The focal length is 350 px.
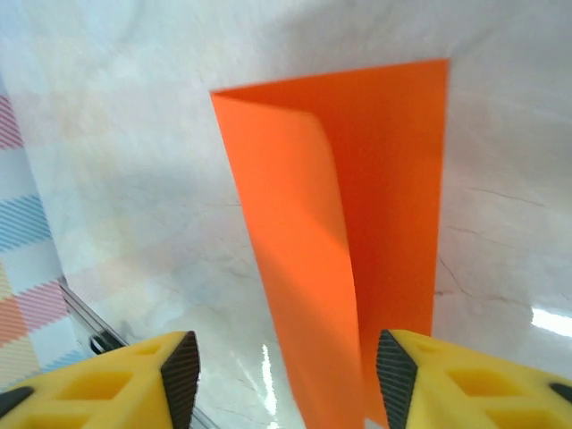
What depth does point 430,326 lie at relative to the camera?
157 millimetres

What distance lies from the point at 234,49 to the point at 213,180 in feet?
0.279

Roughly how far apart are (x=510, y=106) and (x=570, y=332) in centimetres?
8.1

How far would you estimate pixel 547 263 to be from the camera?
11.9 centimetres

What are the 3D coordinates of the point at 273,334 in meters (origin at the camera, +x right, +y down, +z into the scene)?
(-0.006, 0.083, 0.244)

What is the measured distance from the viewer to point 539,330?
12.7 cm

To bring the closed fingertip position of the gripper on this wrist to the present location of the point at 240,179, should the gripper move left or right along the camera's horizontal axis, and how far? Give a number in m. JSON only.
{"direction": "left", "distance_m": 0.025}

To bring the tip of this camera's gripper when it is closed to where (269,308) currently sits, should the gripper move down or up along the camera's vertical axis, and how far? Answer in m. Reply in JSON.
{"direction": "down", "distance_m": 0.026}

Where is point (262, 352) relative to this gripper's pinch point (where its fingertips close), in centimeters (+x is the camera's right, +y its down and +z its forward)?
(-1.6, 6.7, 16.8)

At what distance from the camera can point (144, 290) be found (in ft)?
1.275

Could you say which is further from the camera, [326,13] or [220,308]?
[220,308]

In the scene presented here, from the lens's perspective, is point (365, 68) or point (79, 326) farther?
point (79, 326)

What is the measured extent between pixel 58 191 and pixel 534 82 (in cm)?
56.7

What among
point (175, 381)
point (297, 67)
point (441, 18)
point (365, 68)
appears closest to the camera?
point (175, 381)

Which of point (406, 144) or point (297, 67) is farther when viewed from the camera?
point (297, 67)

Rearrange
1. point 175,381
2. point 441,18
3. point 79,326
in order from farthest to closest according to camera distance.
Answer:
1. point 79,326
2. point 441,18
3. point 175,381

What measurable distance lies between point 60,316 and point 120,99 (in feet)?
2.004

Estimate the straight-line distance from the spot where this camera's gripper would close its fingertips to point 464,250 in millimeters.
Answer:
86

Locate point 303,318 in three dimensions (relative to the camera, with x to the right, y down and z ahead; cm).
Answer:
(1.3, 6.0, 20.4)

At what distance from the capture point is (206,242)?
0.875ft

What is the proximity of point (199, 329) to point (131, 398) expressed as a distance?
275mm

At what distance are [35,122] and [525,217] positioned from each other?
578 millimetres

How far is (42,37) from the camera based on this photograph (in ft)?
1.223

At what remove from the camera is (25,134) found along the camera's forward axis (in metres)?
0.538

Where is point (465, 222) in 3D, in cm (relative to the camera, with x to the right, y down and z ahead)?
(7.0, 0.2, 13.4)

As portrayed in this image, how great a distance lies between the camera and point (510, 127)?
0.376 feet

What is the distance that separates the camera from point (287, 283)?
0.668 ft
